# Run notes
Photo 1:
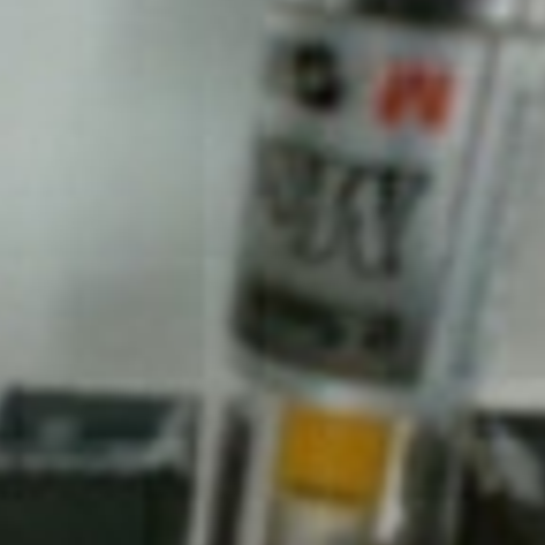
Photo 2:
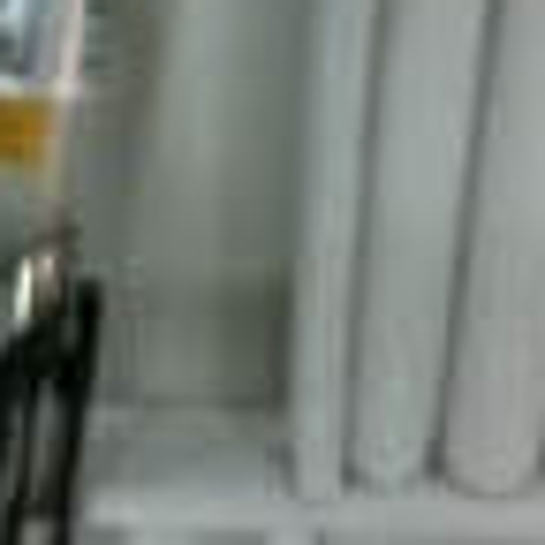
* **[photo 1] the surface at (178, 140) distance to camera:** 0.078 m
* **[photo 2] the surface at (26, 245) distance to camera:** 0.091 m
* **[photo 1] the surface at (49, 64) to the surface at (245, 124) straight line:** 0.013 m
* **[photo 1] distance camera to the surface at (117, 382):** 0.085 m
